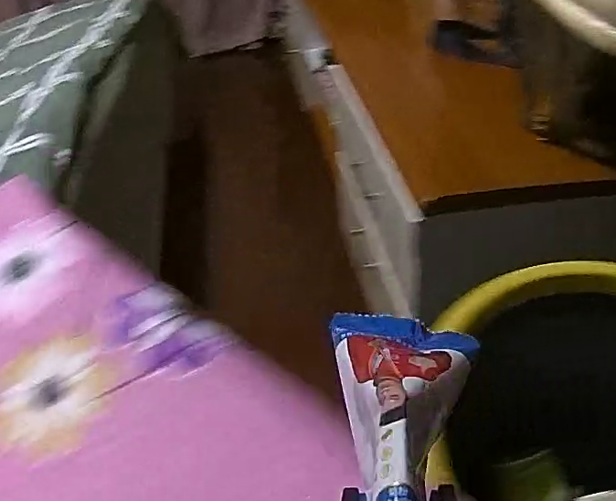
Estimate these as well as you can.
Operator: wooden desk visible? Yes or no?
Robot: Yes
